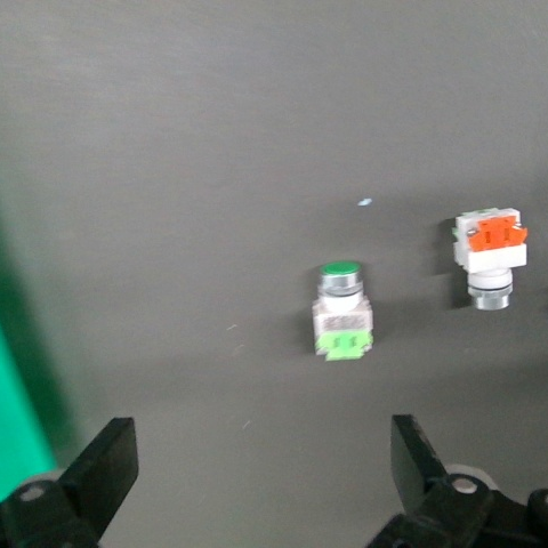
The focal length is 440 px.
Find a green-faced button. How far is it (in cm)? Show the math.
Pixel: (344, 312)
Opposite edges: (339, 261), (345, 359)
Apparent size = √((345 − 339)² + (359 − 261)²) = 98 px
Physical size ≈ 6.8 cm
Distance = focal length × physical size / apparent size = 440 × 6.8 / 98 = 30.5 cm
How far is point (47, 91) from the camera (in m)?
0.278
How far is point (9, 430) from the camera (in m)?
0.361
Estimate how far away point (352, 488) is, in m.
0.378
